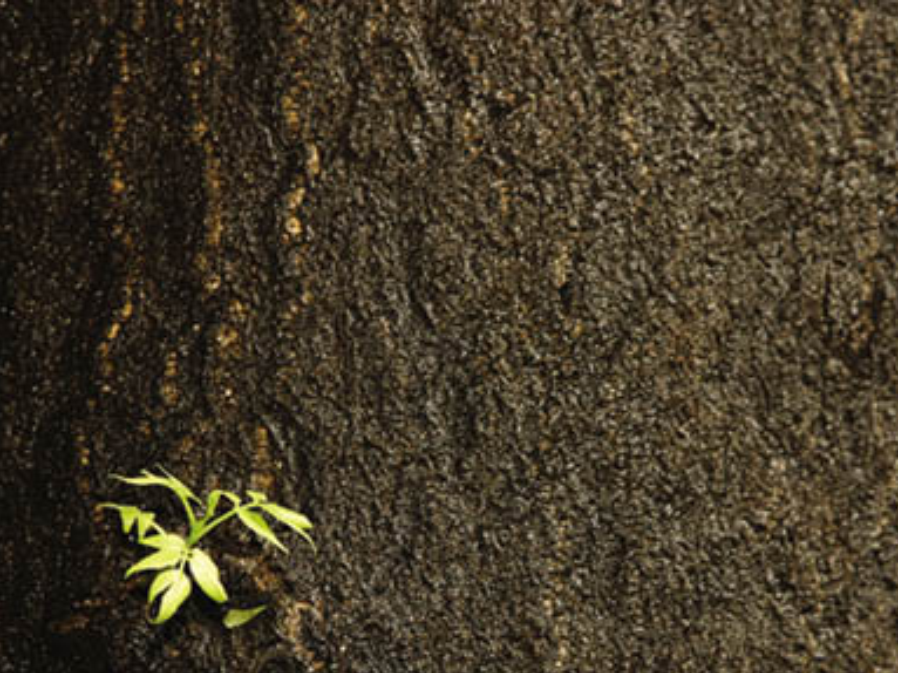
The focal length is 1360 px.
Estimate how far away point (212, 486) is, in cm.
62.1
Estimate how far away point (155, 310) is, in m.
0.622
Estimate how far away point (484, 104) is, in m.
0.618
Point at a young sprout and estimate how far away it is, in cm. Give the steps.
Location: (186, 552)
Edges: (127, 568), (313, 524)
Size in the image = √((313 − 127)² + (568 − 524)²) = 191 px
Physical size ≈ 8.5 cm
Depth = focal length × physical size ÷ size in the image = 1360 × 8.5 ÷ 191 = 60.5 cm
